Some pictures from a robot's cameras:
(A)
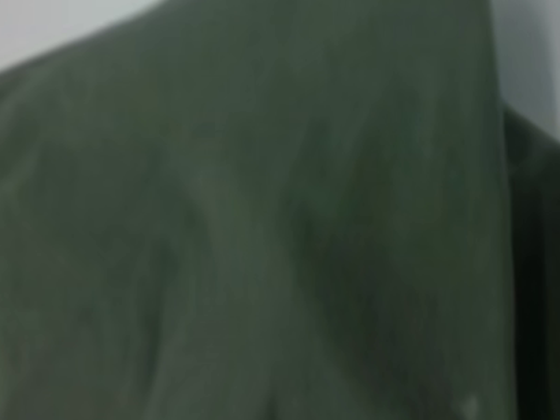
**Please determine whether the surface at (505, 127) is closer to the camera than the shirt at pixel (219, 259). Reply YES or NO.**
YES.

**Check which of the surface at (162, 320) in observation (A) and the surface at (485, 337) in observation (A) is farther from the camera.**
surface at (162, 320) in observation (A)

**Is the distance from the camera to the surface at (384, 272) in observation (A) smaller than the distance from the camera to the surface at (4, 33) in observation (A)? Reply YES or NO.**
YES.

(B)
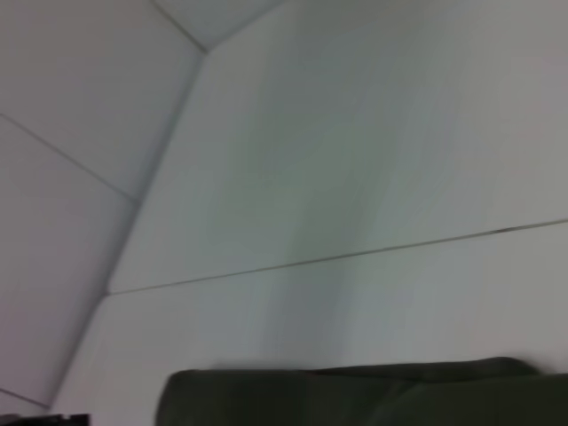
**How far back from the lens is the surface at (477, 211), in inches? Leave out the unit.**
18.0

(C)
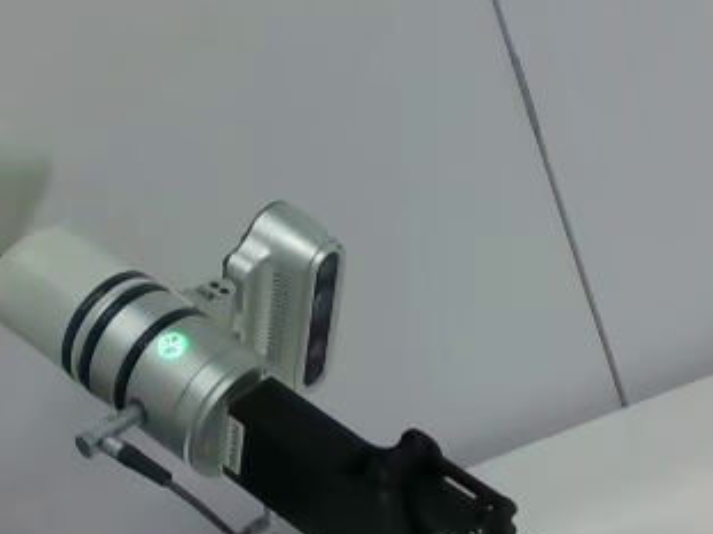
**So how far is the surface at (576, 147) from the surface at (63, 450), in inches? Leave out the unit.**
14.6

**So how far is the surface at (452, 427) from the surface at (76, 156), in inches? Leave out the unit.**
11.3

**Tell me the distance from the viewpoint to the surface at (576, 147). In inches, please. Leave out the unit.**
34.7

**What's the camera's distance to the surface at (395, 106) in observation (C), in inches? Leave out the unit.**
33.9

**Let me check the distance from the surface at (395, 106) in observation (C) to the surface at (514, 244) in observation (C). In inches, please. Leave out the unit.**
4.5

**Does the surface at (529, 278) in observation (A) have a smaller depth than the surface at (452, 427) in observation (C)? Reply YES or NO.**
YES.

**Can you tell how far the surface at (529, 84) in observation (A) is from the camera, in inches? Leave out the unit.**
9.2

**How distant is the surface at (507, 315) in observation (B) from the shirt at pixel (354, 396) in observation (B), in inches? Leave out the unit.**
5.5

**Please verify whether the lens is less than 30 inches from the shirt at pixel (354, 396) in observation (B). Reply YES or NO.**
YES.

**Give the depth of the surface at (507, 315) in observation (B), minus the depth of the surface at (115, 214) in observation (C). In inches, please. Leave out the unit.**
-17.5

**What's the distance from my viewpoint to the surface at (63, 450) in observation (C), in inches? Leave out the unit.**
33.2

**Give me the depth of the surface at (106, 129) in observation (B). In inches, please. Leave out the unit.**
39.7

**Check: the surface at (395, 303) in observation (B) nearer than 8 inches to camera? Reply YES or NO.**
NO.

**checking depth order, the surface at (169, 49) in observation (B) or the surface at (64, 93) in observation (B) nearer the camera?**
surface at (64, 93) in observation (B)

